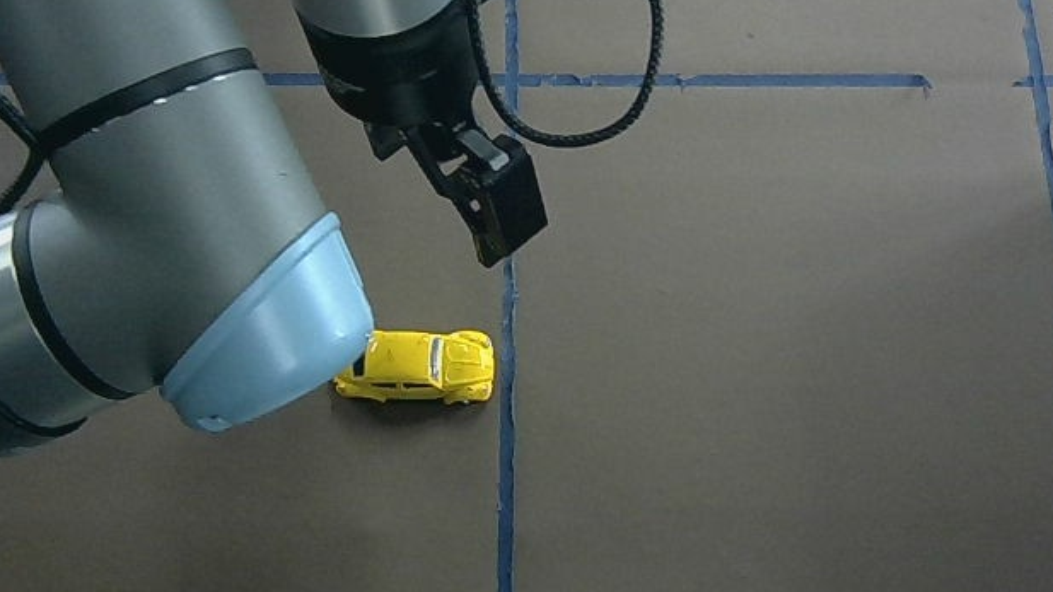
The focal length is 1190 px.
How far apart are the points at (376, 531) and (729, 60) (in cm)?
42.7
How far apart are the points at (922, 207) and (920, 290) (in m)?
0.062
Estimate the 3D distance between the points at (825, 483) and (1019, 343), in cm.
17.3
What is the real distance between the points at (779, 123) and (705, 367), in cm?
19.7
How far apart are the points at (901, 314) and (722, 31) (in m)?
0.252
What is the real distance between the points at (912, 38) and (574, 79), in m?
0.261
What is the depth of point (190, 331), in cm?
37.8
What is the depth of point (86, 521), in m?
0.783
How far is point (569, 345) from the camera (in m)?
0.827
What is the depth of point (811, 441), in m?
0.802
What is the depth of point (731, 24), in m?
0.917
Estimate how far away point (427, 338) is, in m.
0.790
